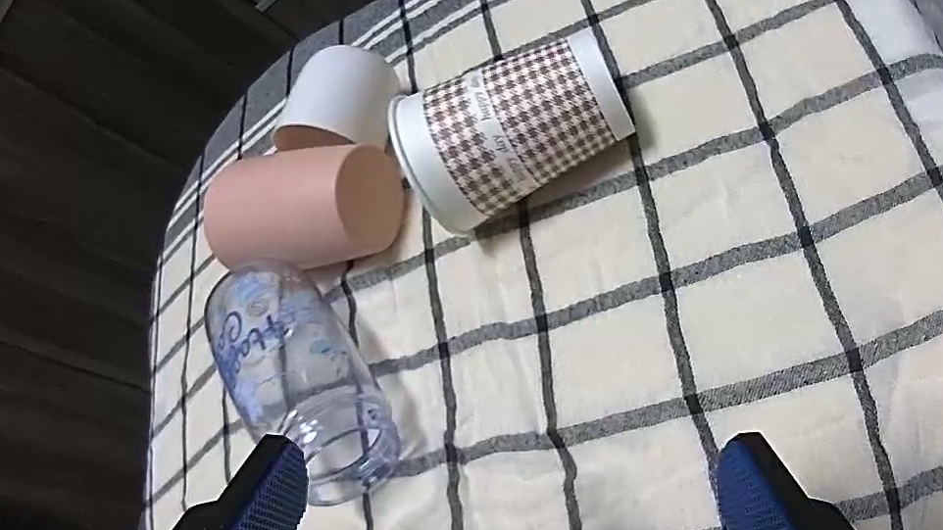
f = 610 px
Compute the real length of the houndstooth paper cup at 477,139. Give it in cm. Return JSON.
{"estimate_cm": 9.3}
What gripper opening do I need for the houndstooth paper cup at 477,139? Give it in cm. Return JSON.
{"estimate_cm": 5.7}
Of the two, the houndstooth paper cup at 477,139 and the white cup at 341,95, which is closest to the camera? Return JSON.
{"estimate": "houndstooth paper cup"}
